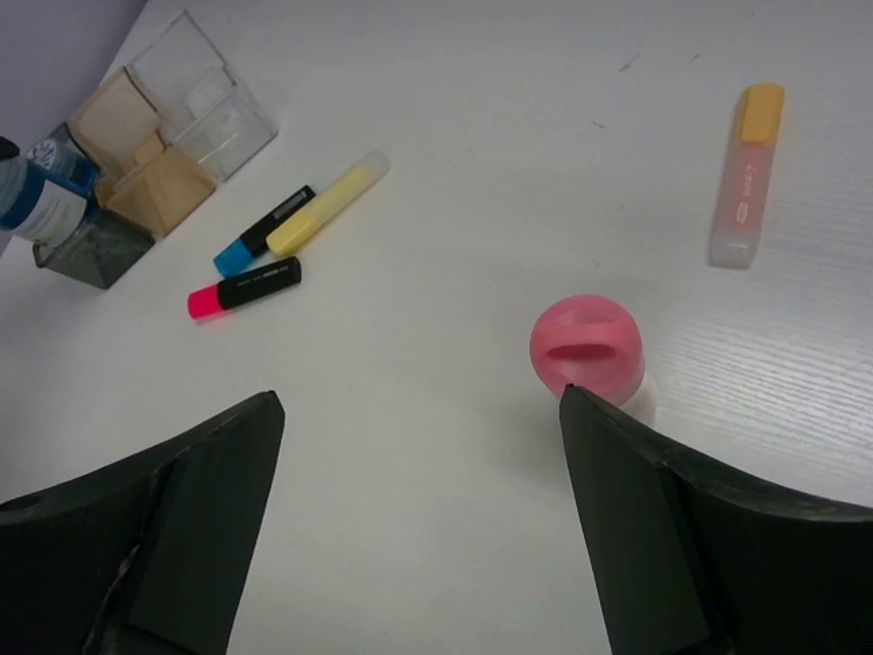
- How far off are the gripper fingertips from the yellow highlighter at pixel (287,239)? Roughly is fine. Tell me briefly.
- About 13 inches from the yellow highlighter at pixel (287,239).
